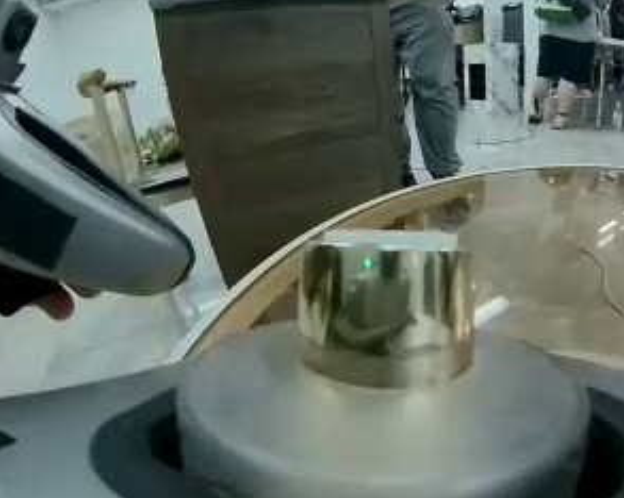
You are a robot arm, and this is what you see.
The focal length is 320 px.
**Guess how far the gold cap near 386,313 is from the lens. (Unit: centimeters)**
6.1

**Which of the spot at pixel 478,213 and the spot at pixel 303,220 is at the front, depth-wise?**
spot at pixel 478,213

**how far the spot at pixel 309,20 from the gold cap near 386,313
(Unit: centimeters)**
64.8

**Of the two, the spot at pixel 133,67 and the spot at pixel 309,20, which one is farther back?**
spot at pixel 133,67

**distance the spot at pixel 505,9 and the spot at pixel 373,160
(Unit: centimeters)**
372.3

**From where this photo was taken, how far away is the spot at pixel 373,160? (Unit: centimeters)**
70.2

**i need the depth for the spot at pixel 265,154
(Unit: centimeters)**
63.1

